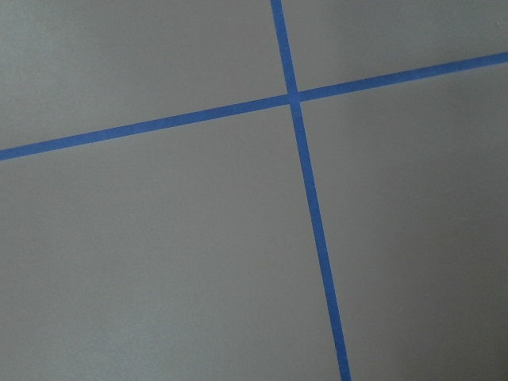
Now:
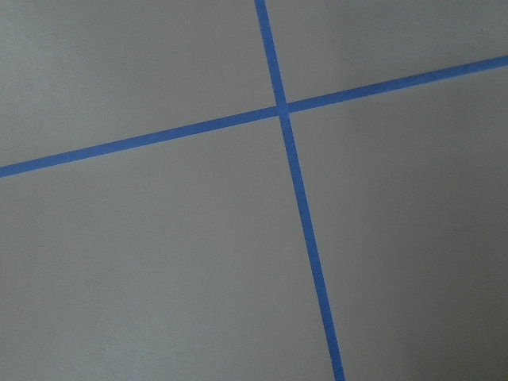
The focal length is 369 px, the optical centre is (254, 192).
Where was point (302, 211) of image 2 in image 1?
[310, 201]
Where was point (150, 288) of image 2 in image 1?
[154, 276]
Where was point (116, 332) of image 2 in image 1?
[118, 321]
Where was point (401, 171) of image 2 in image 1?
[411, 163]
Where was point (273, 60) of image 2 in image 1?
[285, 48]
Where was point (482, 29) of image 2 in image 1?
[496, 22]
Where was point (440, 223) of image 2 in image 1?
[450, 217]
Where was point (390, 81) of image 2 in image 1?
[403, 72]
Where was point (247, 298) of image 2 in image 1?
[253, 289]
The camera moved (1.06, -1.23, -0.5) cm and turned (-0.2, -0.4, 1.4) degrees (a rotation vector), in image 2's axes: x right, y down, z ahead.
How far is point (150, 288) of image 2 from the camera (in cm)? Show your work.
Same point in image 1: (154, 276)
Lens distortion: small
Without the rotation = (154, 276) rotated by (0.2, 0.4, -1.4) degrees = (159, 277)
Parallax in y = 277 − 288 = -11 px
Pixels from centre = 277 − 192 = 85 px
Depth = (focal length × move down − pixels from centre × move ahead) ÷ parallax = (369 × (-1.23) − 85 × (-0.5)) ÷ (-11) = (-453.87 − (-42.5)) ÷ (-11) = -411.37 ÷ (-11) = 37.4 cm
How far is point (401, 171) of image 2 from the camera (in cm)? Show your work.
Same point in image 1: (411, 163)
Lens distortion: small
Without the rotation = (411, 163) rotated by (0.2, 0.4, -1.4) degrees = (413, 158)
Parallax in y = 158 − 171 = -13 px
Pixels from centre = 158 − 192 = -34 px
Depth = (focal length × move down − pixels from centre × move ahead) ÷ parallax = (369 × (-1.23) − (-34) × (-0.5)) ÷ (-13) = (-453.87 − 17) ÷ (-13) = -470.87 ÷ (-13) = 36.2 cm
